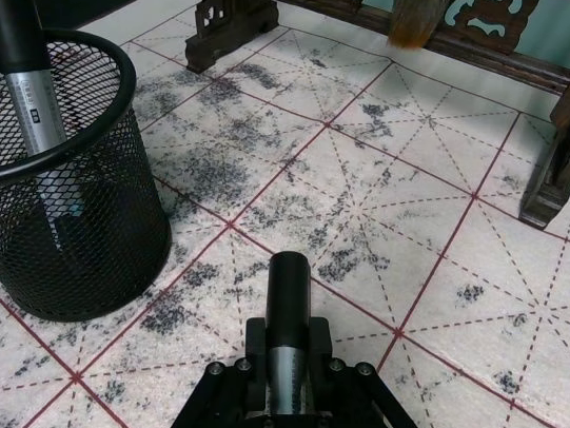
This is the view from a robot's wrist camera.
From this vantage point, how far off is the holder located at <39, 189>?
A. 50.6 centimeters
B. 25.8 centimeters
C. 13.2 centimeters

C. 13.2 centimeters

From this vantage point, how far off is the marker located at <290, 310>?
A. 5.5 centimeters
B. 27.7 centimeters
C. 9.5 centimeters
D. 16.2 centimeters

D. 16.2 centimeters

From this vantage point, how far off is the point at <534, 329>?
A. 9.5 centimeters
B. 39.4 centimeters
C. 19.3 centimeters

C. 19.3 centimeters

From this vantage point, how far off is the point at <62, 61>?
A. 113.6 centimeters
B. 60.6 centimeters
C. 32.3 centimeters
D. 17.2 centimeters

D. 17.2 centimeters

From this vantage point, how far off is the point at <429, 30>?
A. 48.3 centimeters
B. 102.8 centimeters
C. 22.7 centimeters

C. 22.7 centimeters

